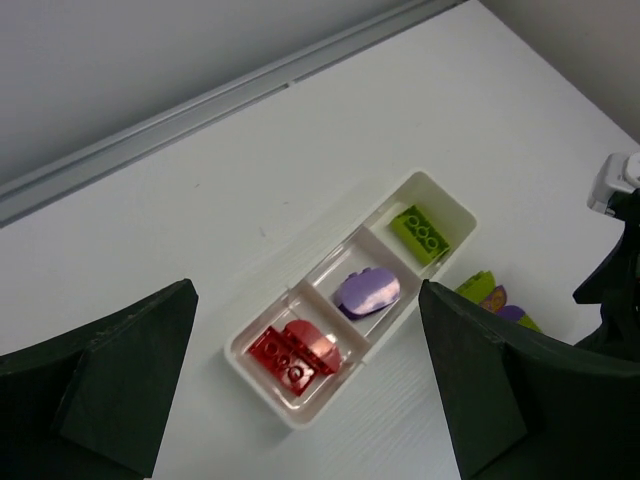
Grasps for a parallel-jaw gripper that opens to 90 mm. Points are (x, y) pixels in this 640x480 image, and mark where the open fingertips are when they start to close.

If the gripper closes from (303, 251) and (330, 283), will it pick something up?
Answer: Yes

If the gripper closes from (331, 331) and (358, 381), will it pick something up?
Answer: No

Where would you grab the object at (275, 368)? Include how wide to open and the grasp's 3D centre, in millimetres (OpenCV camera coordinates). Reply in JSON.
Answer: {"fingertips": [[301, 247], [335, 282]], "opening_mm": 49, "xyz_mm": [-5, 25, 393]}

